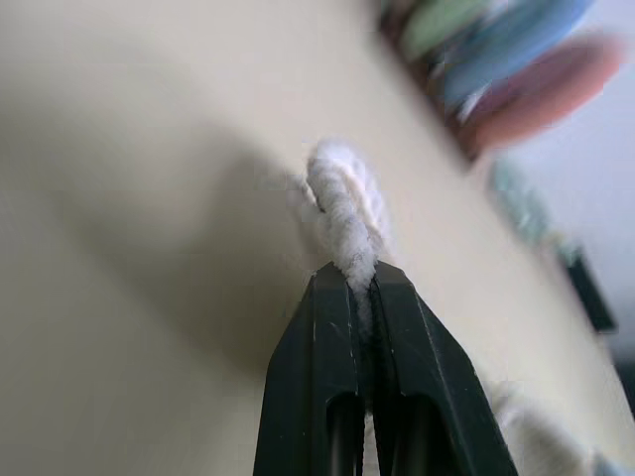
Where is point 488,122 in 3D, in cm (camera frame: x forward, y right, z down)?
(47.4, 20.8, -14.3)

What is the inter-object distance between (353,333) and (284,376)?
0.54 inches

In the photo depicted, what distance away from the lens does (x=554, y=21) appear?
1.273 feet

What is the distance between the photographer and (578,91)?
0.413 meters

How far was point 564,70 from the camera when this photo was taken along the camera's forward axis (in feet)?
1.427

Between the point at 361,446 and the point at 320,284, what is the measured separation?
28 mm

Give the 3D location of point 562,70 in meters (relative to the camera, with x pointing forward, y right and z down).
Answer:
(0.437, 0.276, -0.191)

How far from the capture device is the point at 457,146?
49.4 centimetres

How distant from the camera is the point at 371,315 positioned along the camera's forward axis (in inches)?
2.94

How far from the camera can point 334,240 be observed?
0.087m

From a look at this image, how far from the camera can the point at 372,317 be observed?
7.4 cm

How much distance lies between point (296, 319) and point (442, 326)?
26 millimetres

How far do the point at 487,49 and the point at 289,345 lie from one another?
0.467 meters

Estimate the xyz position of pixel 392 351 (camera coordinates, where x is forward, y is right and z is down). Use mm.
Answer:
(63, 12, 18)

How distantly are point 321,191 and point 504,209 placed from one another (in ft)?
1.762

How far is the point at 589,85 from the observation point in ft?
1.348

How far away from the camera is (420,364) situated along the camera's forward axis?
0.201ft

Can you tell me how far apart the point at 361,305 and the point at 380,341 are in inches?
0.40
